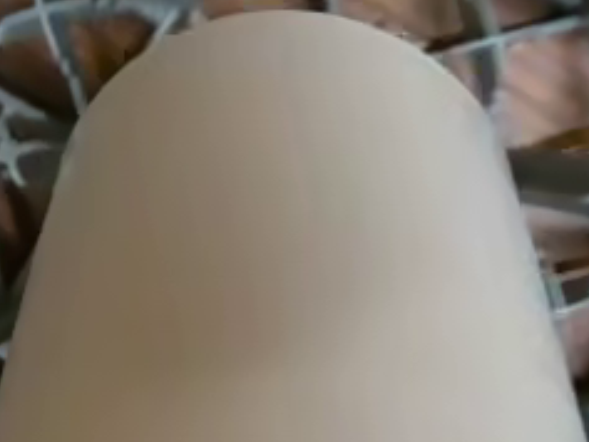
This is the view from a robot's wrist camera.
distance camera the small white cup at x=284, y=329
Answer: 7.4 centimeters
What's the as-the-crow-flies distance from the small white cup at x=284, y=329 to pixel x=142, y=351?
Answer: 1.3 centimeters
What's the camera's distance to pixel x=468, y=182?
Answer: 9.7 centimeters
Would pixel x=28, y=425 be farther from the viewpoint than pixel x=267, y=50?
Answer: nope
